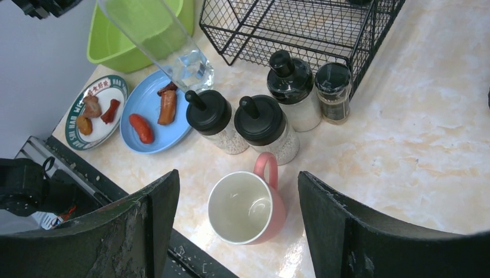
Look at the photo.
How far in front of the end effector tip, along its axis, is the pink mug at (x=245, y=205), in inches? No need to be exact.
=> 3 inches ahead.
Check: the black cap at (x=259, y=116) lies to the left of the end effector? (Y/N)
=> N
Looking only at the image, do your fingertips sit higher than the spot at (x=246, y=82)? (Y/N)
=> N.
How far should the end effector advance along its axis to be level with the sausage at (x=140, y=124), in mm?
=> 272 millimetres or so.
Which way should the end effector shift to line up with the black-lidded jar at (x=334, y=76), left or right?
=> Right, no doubt.
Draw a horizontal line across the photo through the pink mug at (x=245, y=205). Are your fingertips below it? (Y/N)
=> N.
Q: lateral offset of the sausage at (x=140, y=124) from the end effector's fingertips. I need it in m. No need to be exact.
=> It comes to 0.21 metres left.
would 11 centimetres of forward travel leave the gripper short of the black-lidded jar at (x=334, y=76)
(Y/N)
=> Y
